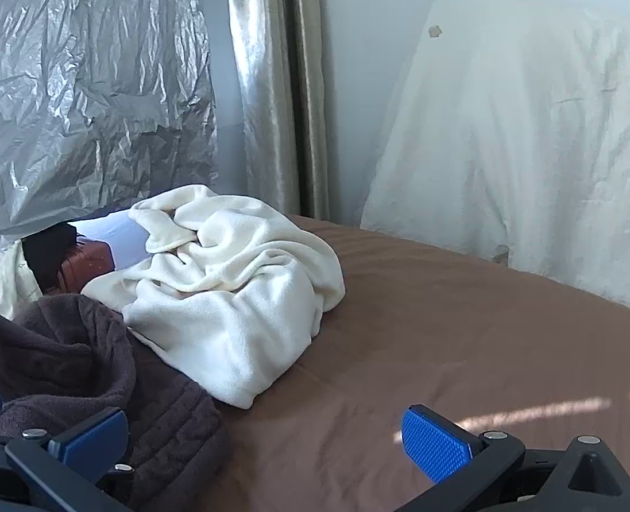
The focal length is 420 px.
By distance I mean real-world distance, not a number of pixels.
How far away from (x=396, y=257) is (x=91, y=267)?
0.560 metres

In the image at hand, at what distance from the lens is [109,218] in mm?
889

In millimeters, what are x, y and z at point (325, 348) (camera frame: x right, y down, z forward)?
(15, 118, 543)

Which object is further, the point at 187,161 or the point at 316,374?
the point at 187,161

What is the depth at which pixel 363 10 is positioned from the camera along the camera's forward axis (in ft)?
4.017

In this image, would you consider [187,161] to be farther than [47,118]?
Yes

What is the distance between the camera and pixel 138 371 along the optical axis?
0.425 meters

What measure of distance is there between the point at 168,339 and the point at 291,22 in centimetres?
114.7

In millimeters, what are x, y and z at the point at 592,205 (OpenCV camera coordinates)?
(585, -126, 768)

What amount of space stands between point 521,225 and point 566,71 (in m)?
0.360

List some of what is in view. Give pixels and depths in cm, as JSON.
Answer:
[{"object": "sweater", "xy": [68, 363], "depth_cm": 37.8}]

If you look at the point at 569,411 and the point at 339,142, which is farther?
the point at 339,142

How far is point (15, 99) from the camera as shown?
28.83 inches

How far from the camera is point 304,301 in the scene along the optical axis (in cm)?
50.9

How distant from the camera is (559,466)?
7.2cm

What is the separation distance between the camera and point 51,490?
0.187 ft

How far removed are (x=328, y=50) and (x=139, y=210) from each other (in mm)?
1036

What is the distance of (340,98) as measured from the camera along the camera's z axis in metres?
1.382
